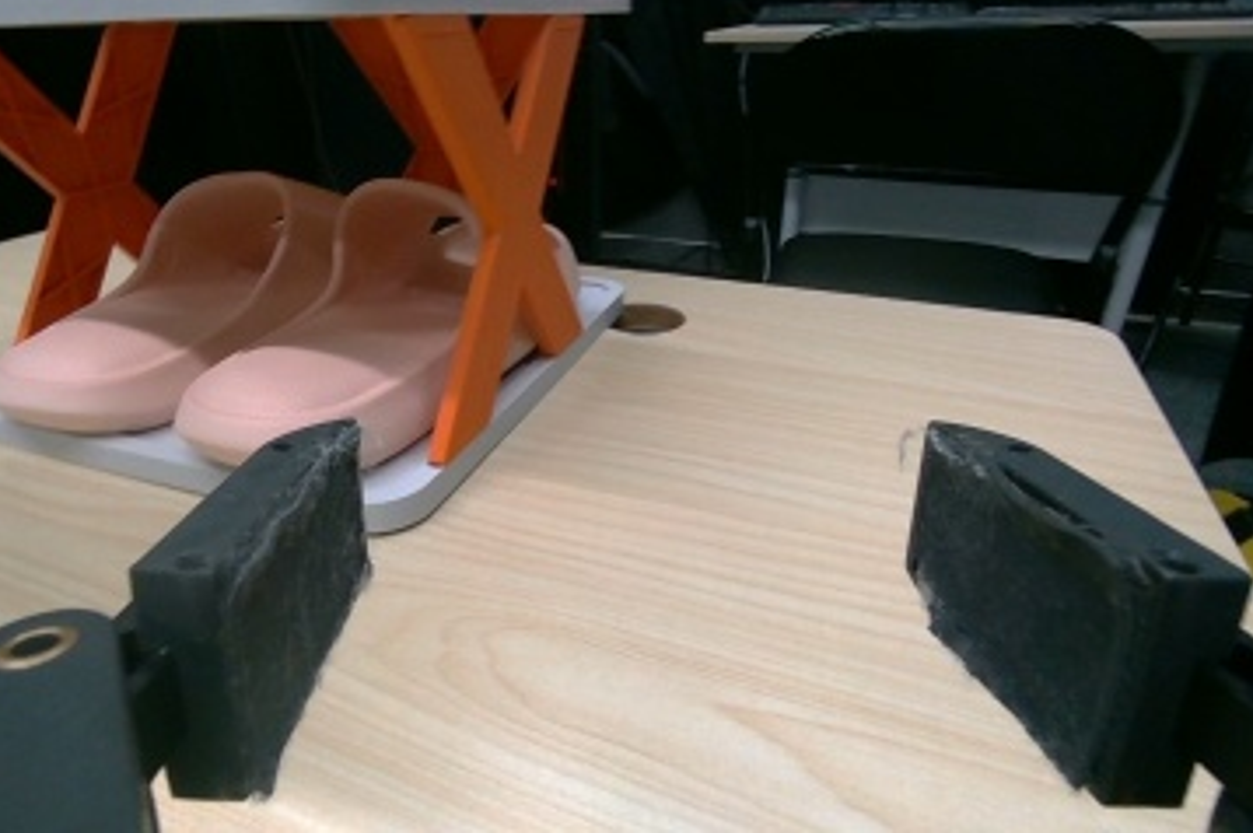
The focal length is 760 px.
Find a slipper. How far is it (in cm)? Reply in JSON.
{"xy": [232, 267], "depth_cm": 41.7}
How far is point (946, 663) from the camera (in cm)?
21.1
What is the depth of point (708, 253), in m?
2.43
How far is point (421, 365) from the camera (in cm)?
29.2
